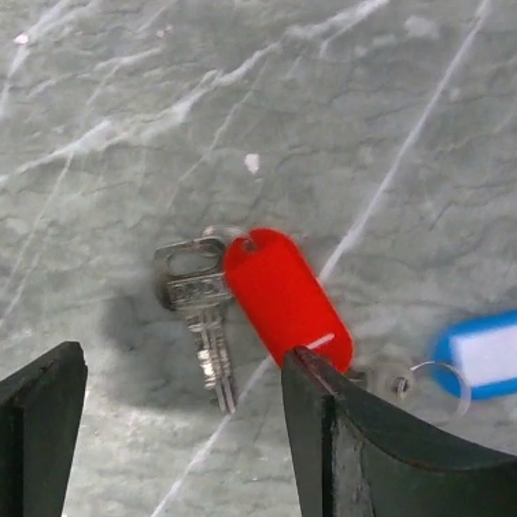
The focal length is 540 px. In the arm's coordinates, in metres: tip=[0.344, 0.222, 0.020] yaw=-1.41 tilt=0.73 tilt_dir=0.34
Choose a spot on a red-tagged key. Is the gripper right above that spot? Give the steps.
Red-tagged key: at (280, 294)
Going straight down, the gripper lands at: (199, 340)
Error right in the image ~ 0.024 m
Error up in the image ~ 0.015 m
Image right, in the arm's axes = (cos(yaw), sin(yaw)) = (cos(-1.41), sin(-1.41)) = (0.160, -0.987)
Image up, in the arm's axes = (-sin(yaw), cos(yaw)) = (0.987, 0.160)
Move = error right * image right + error up * image up = 0.024 * (0.160, -0.987) + 0.015 * (0.987, 0.160) = (0.019, -0.021) m
Target = tip + move = (0.344, 0.222) + (0.019, -0.021) = (0.363, 0.201) m
Distance to move = sqrt(0.019**2 + (-0.021)**2) = 0.028 m
Lined up (within 0.02 m)? 0.028 >= 0.02, so no
